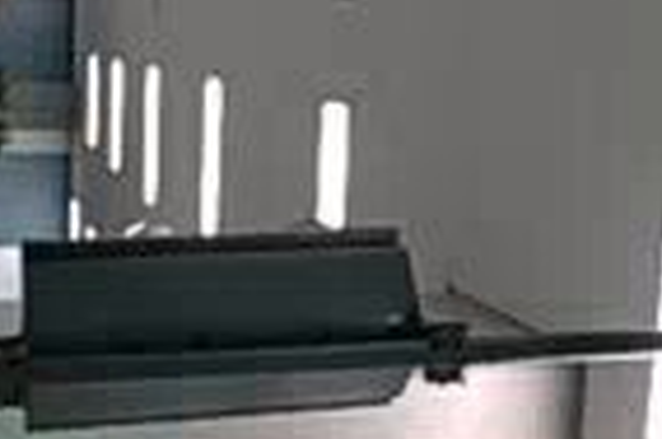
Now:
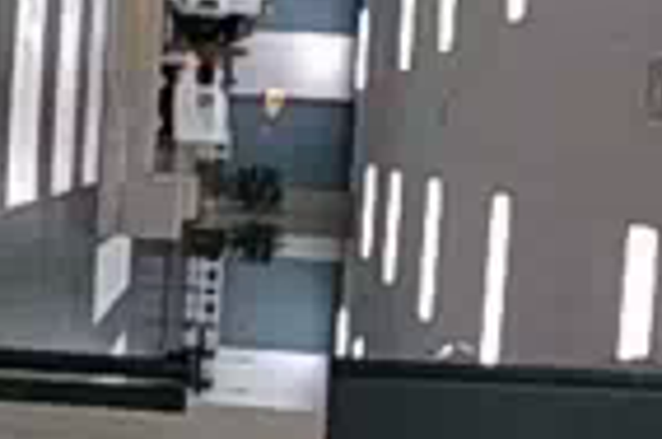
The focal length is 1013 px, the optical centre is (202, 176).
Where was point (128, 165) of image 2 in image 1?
out of view
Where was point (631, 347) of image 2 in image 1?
[329, 215]
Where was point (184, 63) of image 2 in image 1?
out of view
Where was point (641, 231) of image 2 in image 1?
[333, 105]
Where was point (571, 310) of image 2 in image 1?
[277, 185]
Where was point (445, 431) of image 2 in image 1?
[135, 304]
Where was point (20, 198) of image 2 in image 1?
out of view
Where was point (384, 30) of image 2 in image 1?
out of view
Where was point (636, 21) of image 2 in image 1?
out of view
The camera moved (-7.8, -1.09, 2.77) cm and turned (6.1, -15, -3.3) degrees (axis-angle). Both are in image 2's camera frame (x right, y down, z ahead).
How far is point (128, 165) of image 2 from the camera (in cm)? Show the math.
Same point in image 1: out of view, so can't triangulate
Estimated depth ≈ 672.6 cm
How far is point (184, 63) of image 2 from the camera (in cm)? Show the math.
Same point in image 1: out of view, so can't triangulate
Estimated depth ≈ 902.3 cm
